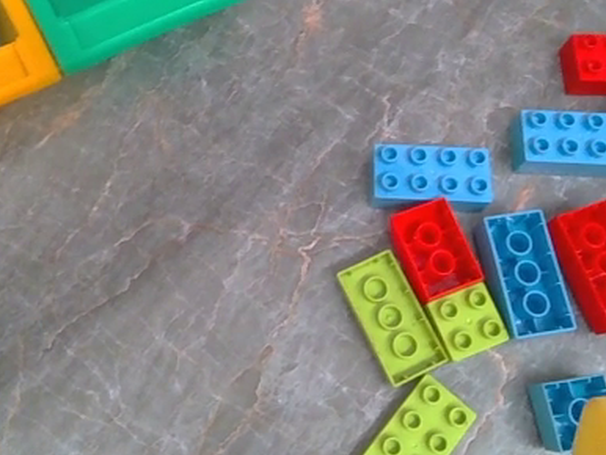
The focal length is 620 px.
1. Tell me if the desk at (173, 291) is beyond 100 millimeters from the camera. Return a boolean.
true
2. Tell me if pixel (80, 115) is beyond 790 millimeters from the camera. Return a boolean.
false
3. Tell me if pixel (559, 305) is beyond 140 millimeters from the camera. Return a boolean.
true
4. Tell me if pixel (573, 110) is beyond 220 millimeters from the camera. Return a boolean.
true
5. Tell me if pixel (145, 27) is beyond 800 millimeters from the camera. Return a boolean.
false
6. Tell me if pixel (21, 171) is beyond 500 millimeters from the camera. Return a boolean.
false
